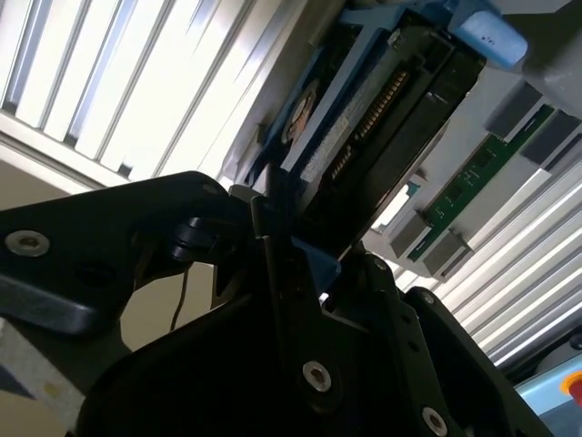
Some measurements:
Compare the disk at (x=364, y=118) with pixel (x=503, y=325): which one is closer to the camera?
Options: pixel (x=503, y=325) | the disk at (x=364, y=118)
the disk at (x=364, y=118)
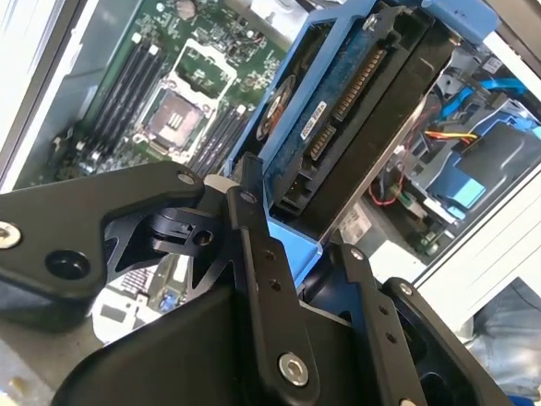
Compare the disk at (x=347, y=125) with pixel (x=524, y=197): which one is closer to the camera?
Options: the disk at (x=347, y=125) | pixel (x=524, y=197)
the disk at (x=347, y=125)
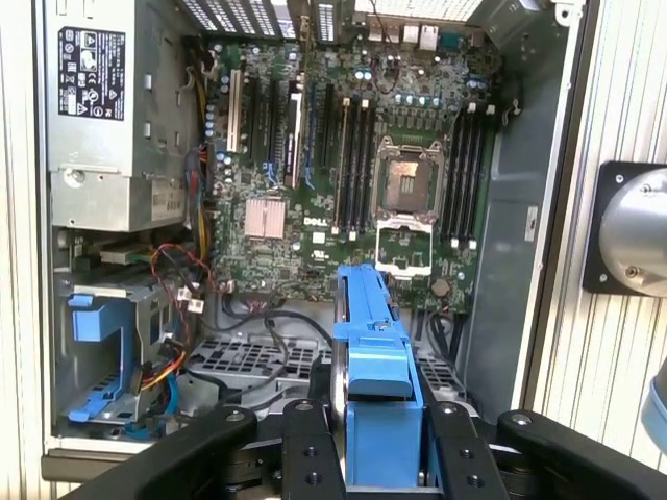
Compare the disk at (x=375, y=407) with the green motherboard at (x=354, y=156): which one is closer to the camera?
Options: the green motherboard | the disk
the disk
